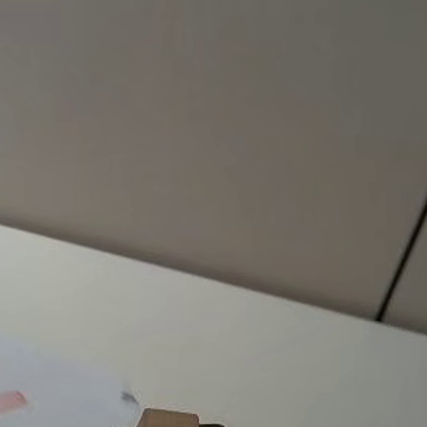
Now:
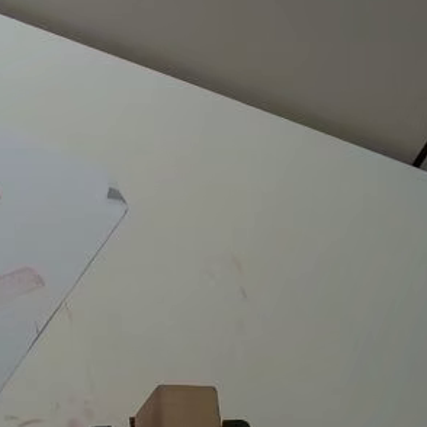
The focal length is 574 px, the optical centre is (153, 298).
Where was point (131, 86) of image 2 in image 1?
[137, 293]
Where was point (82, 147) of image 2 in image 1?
[98, 354]
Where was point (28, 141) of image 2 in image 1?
[53, 353]
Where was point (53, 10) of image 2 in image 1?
[69, 235]
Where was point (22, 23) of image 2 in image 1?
[44, 247]
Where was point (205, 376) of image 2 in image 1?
out of view
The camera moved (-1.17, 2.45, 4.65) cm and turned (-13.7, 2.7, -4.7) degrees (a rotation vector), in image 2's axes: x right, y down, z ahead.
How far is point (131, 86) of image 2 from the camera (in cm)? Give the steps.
Match in image 1: (137, 293)
Lens distortion: small
Without the rotation = (137, 293) rotated by (13.7, -2.7, 4.7) degrees = (115, 150)
Shift in y = 150 - 86 = 64 px
Pixels from centre = 150 - 298 = -148 px
Depth = (focal length × move down - pixels from centre × move ahead) / shift = (574 × 2.45 - (-148) × 4.65) / 64 = (1406.3 - (-688.2)) / 64 = 2094.5 / 64 = 32.7 cm
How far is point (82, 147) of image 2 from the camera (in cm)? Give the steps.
Match in image 1: (98, 354)
Lens distortion: small
Without the rotation = (98, 354) rotated by (13.7, -2.7, 4.7) degrees = (71, 210)
Shift in y = 210 - 147 = 63 px
Pixels from centre = 210 - 298 = -88 px
Depth = (focal length × move down - pixels from centre × move ahead) / shift = (574 × 2.45 - (-88) × 4.65) / 63 = (1406.3 - (-409.2)) / 63 = 1815.5 / 63 = 28.8 cm
